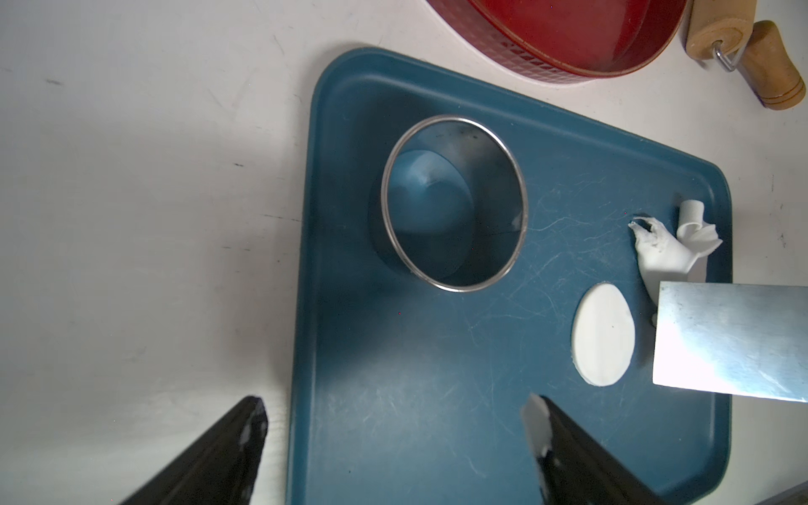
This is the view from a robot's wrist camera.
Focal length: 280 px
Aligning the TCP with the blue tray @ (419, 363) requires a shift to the right.
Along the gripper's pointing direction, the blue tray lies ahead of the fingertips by 4.6 centimetres.
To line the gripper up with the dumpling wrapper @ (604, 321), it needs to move 14.7 centimetres right.
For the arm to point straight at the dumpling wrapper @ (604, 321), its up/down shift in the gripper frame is 4.9 centimetres down.
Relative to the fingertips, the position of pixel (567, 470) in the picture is lower.
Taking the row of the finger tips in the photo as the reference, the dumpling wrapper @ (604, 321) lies above it.
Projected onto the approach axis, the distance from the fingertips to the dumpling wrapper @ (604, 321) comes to 9.6 centimetres.
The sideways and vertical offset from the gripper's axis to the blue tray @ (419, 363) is 1.1 centimetres right and 3.2 centimetres down.
